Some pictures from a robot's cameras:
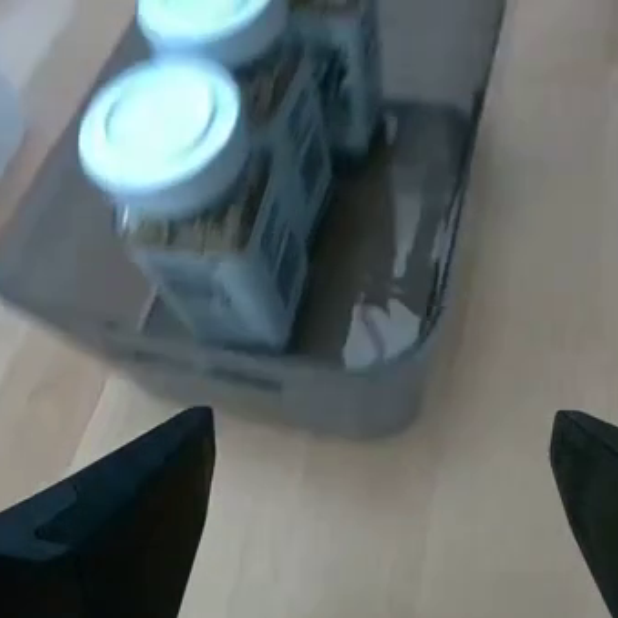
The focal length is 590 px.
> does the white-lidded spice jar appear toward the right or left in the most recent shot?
left
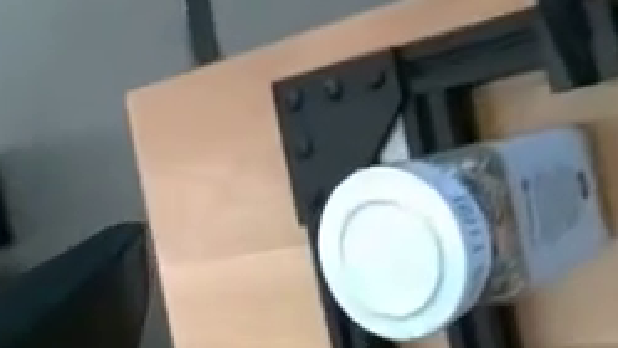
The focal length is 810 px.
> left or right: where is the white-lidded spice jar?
right
